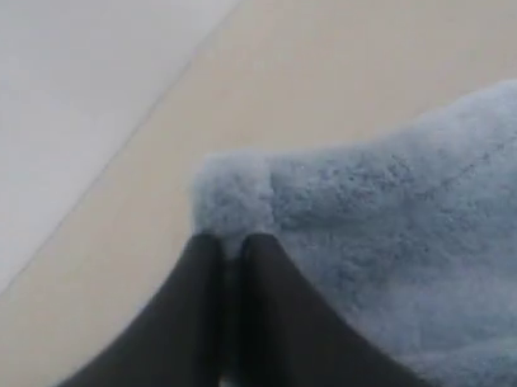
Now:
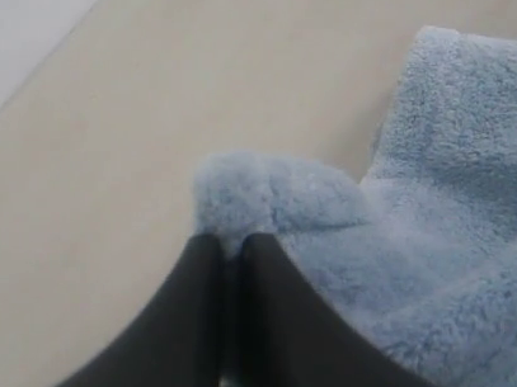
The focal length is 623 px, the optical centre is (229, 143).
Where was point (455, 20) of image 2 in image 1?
hidden
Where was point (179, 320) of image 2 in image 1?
on the gripper
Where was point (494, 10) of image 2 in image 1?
out of view
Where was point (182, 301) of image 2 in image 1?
on the gripper
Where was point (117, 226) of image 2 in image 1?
out of view
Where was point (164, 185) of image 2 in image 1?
out of view
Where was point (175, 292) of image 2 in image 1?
on the gripper
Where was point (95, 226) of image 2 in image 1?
out of view
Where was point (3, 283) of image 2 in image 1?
out of view
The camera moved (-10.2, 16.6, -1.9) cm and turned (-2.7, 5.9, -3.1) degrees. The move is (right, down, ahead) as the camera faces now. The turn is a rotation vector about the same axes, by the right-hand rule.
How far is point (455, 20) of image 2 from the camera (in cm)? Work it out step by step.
Match in image 1: hidden, so can't triangulate
Depth by eye ~ 32.4 cm
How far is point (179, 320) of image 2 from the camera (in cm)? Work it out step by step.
Match in image 1: it moves with the camera, so can't triangulate
Depth by eye ~ 8.3 cm
